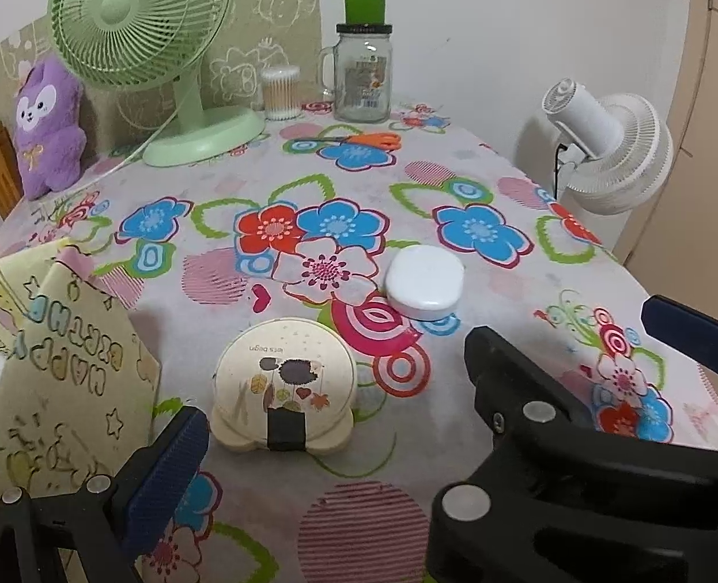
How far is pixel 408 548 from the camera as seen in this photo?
119 mm

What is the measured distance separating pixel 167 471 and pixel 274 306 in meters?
0.140

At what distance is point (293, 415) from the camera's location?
15.5 centimetres

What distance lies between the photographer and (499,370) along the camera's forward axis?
0.086 metres

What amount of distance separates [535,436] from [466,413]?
0.117 metres

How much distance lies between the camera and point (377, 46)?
372 mm

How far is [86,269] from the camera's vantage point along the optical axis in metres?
0.113

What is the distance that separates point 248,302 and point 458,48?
0.607 m

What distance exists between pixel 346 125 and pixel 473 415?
0.400 metres

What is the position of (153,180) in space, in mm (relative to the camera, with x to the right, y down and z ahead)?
(-236, -132, 346)

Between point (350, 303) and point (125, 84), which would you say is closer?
point (350, 303)

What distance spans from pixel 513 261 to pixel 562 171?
49.8cm

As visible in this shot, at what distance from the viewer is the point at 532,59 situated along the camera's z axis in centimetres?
55.7

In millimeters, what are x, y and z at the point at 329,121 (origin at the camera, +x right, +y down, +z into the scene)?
(-40, -238, 453)

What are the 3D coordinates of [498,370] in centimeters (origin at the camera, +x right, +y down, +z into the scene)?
(3.6, 2.0, 8.5)

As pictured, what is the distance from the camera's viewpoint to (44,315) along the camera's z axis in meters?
0.084

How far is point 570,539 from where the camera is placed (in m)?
0.036

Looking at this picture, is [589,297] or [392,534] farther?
[589,297]

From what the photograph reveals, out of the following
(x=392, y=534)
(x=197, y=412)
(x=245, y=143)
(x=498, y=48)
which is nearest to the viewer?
(x=197, y=412)

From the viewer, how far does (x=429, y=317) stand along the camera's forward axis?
0.663 ft

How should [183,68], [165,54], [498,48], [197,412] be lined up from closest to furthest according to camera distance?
[197,412] → [165,54] → [183,68] → [498,48]

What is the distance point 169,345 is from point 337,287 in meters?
0.112

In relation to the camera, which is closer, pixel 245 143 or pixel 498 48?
pixel 245 143
